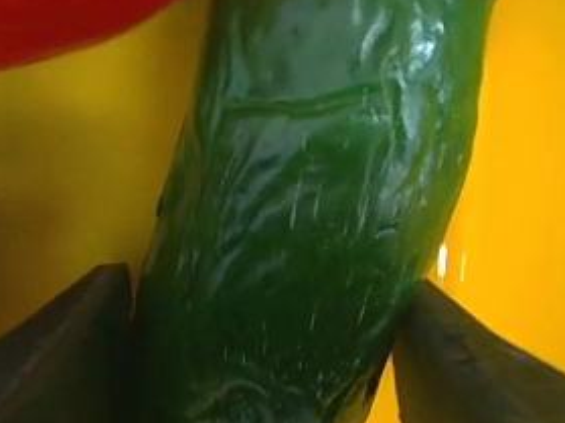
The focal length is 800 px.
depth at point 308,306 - 11 centimeters.
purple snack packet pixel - No purple snack packet visible.
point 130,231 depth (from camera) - 15 centimeters.
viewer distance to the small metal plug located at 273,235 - Small metal plug not visible.
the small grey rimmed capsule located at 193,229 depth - Not in view.
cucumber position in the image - 323,207
